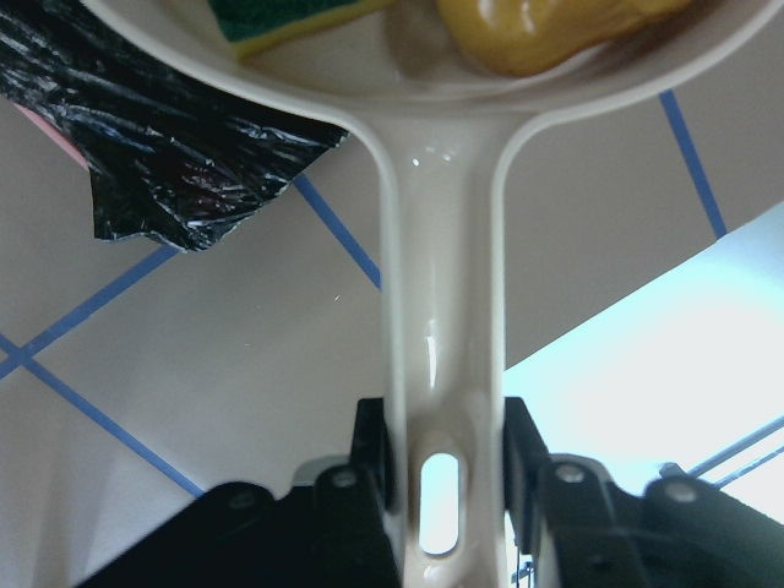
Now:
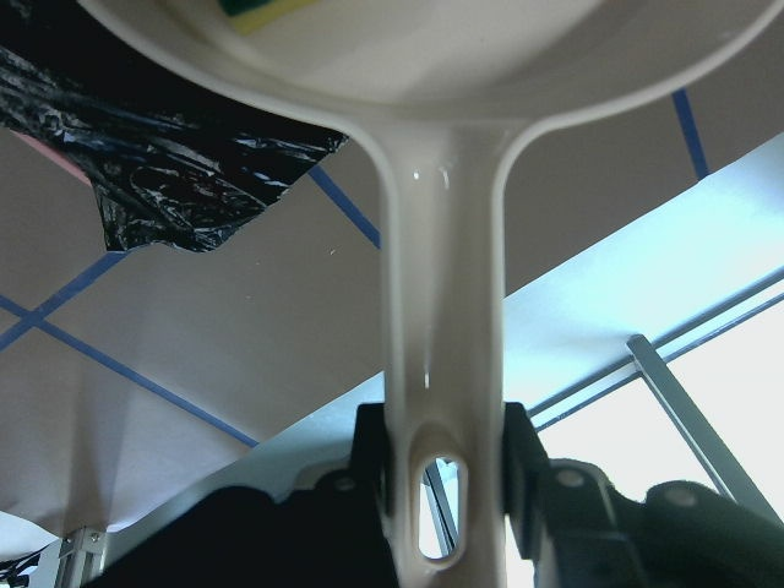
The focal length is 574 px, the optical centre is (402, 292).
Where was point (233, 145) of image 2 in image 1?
[232, 134]
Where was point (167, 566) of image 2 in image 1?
on the gripper
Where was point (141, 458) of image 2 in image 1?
[118, 537]
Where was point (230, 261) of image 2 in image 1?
[231, 302]
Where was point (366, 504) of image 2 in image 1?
on the gripper
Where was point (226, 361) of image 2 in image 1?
[218, 420]
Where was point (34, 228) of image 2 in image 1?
[35, 255]
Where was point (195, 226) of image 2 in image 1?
[189, 218]
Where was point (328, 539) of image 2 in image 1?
on the gripper
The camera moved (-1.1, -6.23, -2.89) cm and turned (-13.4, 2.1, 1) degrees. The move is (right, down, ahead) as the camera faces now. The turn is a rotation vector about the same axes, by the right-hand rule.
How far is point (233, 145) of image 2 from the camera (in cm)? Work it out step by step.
In image 1: (232, 134)
Lens distortion: small
Corrected for the turn = (232, 134) rotated by (13.4, -2.1, -1) degrees = (186, -23)
Parallax in y = -23 - 145 = -168 px
Pixels from centre = -23 - 292 = -315 px
Depth = (focal length * move down - pixels from centre * move ahead) / parallax = (574 * (-6.23) - (-315) * (-2.89)) / (-168) = (-3576.02 - 910.35) / (-168) = -4486.37 / (-168) = 26.7 cm
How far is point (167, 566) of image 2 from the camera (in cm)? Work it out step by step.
In image 1: it moves with the camera, so can't triangulate
Estimated depth ≈ 8.7 cm
